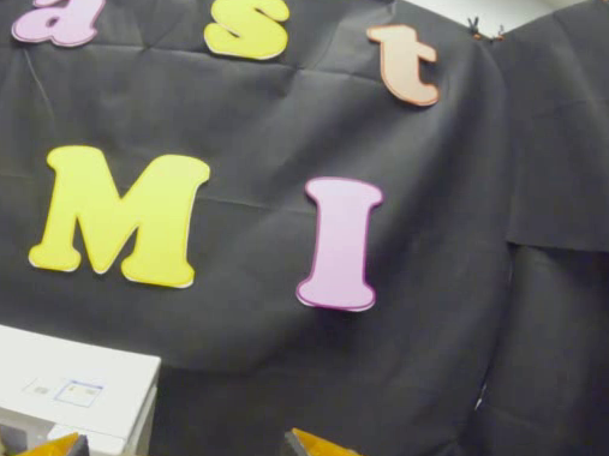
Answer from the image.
1. How far is the microwave @ (x=25, y=372) to the spot at pixel (x=190, y=353) in cm? Leave out the unit.
38.5
2. Not the pixel distance, the real one: how far is the spot at pixel (x=368, y=190) from the spot at pixel (x=481, y=357) in cm? Leave out the unit.
51.6
3. Give the depth of the spot at pixel (x=481, y=357) relative to the camera. Answer in cm. Leave out the unit.
82.8
